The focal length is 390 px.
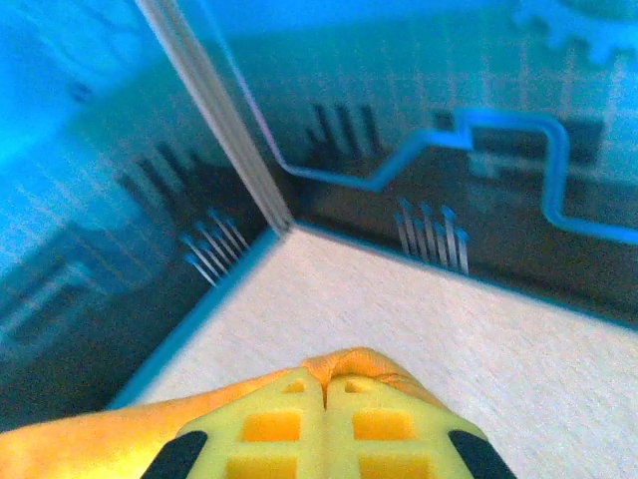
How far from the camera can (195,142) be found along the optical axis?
27.90 inches

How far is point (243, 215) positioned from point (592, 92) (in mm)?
643

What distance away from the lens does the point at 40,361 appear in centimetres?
60.9

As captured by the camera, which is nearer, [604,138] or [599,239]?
[604,138]

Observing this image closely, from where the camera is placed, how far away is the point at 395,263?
2.303 ft

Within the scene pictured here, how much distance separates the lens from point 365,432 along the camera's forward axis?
7.2 cm

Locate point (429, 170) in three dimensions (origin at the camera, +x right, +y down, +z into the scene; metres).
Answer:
(0.149, -0.101, 0.537)

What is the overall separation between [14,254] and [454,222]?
2.089ft

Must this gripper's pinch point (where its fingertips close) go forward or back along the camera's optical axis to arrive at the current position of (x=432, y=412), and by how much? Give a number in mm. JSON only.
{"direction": "back", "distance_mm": 24}

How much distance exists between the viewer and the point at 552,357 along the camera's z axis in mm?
510

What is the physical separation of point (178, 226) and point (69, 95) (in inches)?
10.66

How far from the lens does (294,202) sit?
84.6 centimetres

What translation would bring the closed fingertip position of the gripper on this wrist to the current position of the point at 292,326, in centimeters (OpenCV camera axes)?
(-5.0, 11.1, 59.1)

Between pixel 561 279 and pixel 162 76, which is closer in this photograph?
pixel 561 279

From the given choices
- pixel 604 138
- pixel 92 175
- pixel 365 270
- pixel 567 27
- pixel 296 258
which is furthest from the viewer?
pixel 296 258

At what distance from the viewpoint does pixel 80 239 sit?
0.61 m

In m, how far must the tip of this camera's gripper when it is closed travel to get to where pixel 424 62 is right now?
0.42

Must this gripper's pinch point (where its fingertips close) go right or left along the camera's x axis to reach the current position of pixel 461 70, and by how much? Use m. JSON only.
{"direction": "right", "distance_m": 0.146}

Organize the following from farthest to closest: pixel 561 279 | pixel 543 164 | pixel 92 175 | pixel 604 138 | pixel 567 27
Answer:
pixel 92 175 → pixel 561 279 → pixel 543 164 → pixel 604 138 → pixel 567 27

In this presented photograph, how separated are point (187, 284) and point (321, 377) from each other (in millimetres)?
746

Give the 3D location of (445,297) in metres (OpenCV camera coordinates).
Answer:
(0.199, 0.087, 0.622)

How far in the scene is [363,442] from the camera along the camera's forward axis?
6.0 cm

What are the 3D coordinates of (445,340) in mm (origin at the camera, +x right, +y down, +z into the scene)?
(184, 143, 574)

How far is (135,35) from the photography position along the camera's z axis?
0.58 meters

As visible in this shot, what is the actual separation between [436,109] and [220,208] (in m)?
0.48

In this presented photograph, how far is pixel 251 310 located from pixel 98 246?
0.28 metres

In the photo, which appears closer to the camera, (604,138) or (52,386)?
(604,138)
